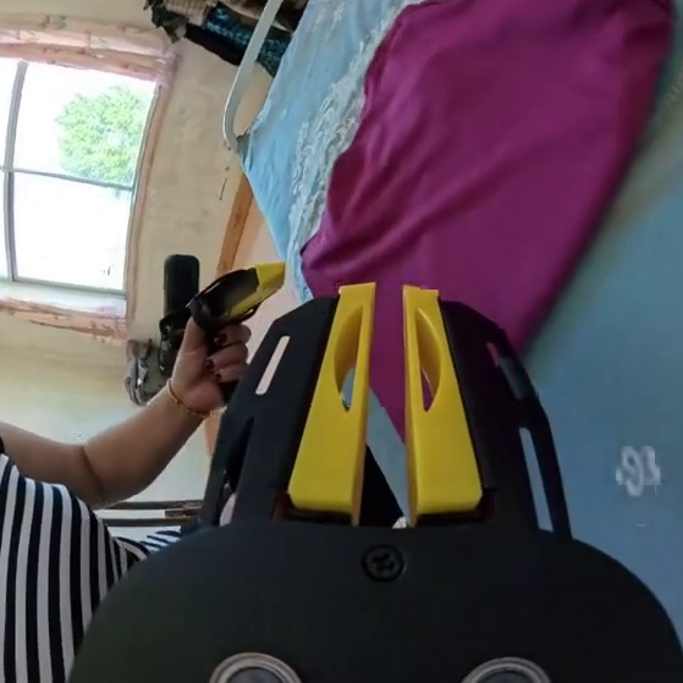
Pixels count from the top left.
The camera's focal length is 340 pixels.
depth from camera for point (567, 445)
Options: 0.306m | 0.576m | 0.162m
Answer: 0.162m
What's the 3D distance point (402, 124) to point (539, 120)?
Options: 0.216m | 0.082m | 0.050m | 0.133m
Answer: 0.133m
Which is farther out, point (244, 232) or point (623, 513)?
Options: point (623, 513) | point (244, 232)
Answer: point (244, 232)
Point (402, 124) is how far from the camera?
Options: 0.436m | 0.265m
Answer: 0.265m
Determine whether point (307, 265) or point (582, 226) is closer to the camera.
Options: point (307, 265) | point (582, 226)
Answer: point (582, 226)
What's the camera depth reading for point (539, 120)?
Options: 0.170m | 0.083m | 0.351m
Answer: 0.170m
